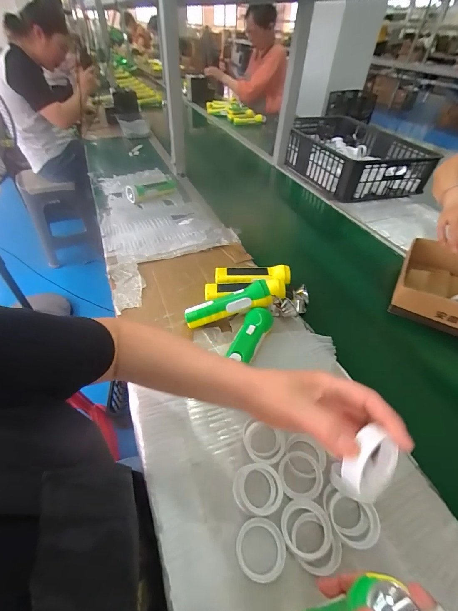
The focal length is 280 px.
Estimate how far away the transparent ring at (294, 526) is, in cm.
31.3
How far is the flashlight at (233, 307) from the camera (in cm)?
51.9
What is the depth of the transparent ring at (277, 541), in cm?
30.7
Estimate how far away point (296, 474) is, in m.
0.34
